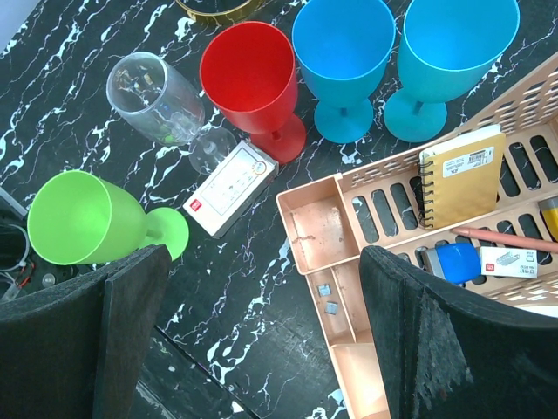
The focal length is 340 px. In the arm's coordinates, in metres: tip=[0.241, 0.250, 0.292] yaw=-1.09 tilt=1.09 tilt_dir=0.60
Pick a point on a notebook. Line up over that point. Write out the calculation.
Notebook: at (459, 168)
Spot straight below the gripper: (308, 268)
Offset right in the image ~ 0.150 m
Offset up in the image ~ 0.097 m
Image right, in the arm's axes = (cos(yaw), sin(yaw)) = (cos(-1.09), sin(-1.09)) = (0.462, -0.887)
Image up, in the arm's axes = (-sin(yaw), cos(yaw)) = (0.887, 0.462)
Move = offset right * image right + offset up * image up = 0.150 * (0.462, -0.887) + 0.097 * (0.887, 0.462) = (0.155, -0.088) m
Goal = tip + move = (0.241, 0.250) + (0.155, -0.088) = (0.396, 0.162) m
Distance to move = sqrt(0.155**2 + (-0.088)**2) = 0.178 m
Lined up already (within 0.02 m)? 0.178 >= 0.02, so no
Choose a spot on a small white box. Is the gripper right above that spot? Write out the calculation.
Small white box: at (247, 170)
Spot straight below the gripper: (308, 268)
Offset right in the image ~ -0.077 m
Offset up in the image ~ 0.118 m
Image right, in the arm's axes = (cos(yaw), sin(yaw)) = (cos(-1.09), sin(-1.09)) = (0.462, -0.887)
Image up, in the arm's axes = (-sin(yaw), cos(yaw)) = (0.887, 0.462)
Move = offset right * image right + offset up * image up = -0.077 * (0.462, -0.887) + 0.118 * (0.887, 0.462) = (0.069, 0.123) m
Goal = tip + move = (0.241, 0.250) + (0.069, 0.123) = (0.310, 0.373) m
Distance to move = sqrt(0.069**2 + 0.123**2) = 0.141 m
Lined up (within 0.02 m)? 0.141 >= 0.02, so no
